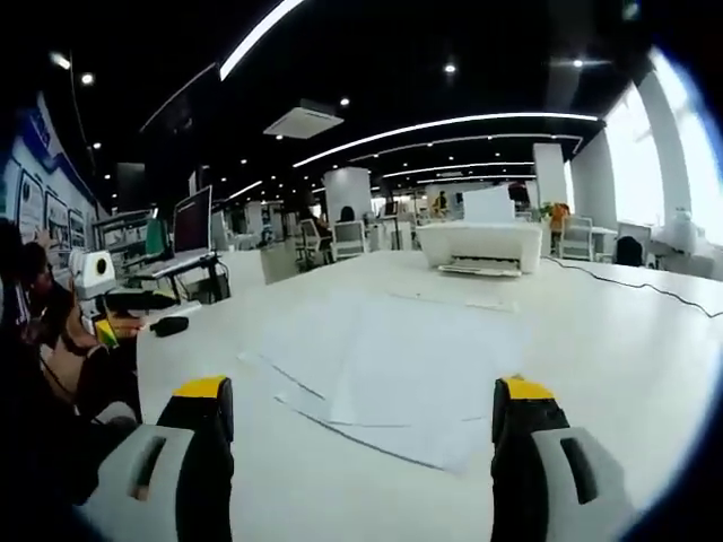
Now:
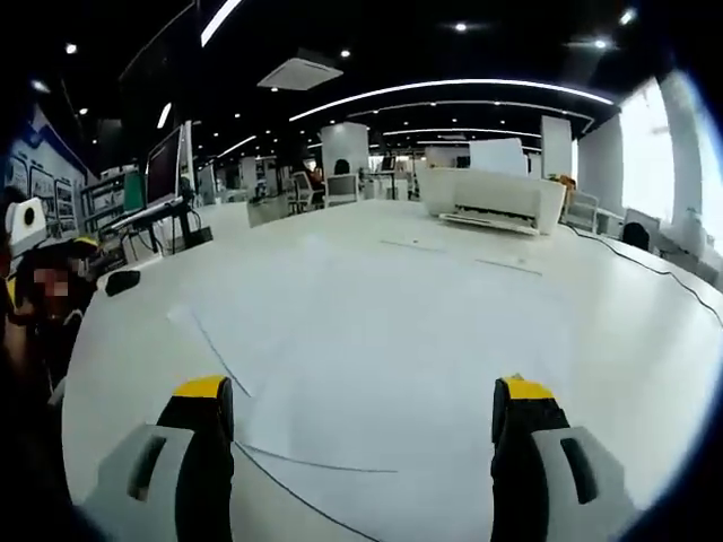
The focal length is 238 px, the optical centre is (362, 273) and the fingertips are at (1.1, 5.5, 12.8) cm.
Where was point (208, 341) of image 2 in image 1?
[286, 376]
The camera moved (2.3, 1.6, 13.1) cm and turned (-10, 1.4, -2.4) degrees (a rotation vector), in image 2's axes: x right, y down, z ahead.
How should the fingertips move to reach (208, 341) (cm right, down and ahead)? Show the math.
In image 1: (286, 376)
Lens distortion: too large to triangulate
Depth ≈ 19.0 cm
Right of the camera ≈ -15.0 cm
Down from the camera ≈ 6.7 cm
From the fingertips = (right, down, depth) - fingertips = (-15.0, 6.7, 19.0) - (1.1, 5.5, 12.8) = (-16.1, 1.2, 6.2) cm
Between the fingers? no
